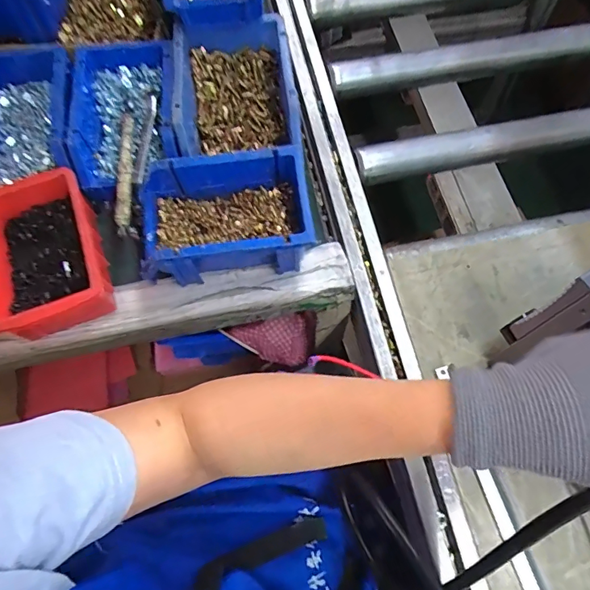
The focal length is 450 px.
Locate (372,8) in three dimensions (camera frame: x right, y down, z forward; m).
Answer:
(0.122, -0.451, 0.692)

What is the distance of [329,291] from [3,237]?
0.326 m

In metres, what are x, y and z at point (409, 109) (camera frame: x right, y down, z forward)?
(0.233, -0.375, 0.889)

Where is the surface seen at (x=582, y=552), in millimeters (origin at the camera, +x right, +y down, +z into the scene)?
(250, 223, 378)

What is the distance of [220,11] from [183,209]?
0.718ft

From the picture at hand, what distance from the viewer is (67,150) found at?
437 mm

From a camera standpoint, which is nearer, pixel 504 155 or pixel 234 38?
pixel 234 38

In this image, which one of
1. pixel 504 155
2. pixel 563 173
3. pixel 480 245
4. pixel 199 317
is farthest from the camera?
pixel 563 173

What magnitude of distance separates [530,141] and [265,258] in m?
0.389

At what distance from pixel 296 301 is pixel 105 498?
250 mm

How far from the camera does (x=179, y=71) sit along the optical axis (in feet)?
1.546

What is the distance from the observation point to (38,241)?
454mm

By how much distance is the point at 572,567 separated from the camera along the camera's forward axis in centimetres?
37.4

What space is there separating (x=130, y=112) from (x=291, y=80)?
17.9 centimetres

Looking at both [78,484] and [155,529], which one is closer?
[78,484]

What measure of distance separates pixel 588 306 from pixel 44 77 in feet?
1.880

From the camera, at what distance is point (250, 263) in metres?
0.452

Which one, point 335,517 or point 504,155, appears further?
point 504,155

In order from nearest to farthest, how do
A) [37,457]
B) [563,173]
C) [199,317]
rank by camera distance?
[37,457] → [199,317] → [563,173]

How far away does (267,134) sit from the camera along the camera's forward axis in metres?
0.490

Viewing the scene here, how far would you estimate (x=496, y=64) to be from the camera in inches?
24.48

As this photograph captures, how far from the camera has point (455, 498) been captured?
0.395m

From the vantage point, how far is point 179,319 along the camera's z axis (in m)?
0.438
